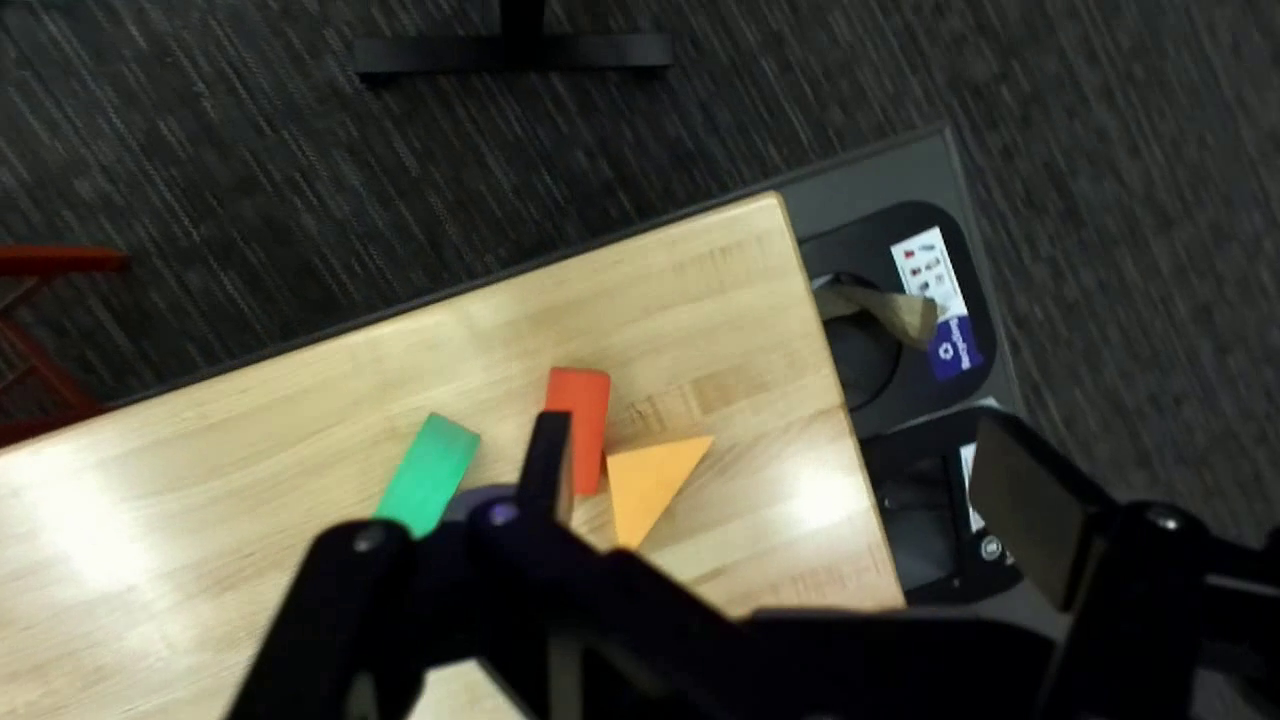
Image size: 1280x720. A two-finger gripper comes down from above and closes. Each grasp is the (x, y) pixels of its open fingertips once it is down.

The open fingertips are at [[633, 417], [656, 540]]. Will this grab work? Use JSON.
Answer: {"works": true}

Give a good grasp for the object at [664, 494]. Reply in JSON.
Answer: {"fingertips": [[627, 534], [657, 419]]}

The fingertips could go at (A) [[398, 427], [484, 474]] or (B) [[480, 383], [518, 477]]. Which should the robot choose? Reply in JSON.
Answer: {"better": "A", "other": "misses"}

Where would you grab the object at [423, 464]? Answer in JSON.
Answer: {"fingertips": [[394, 442], [475, 483]]}

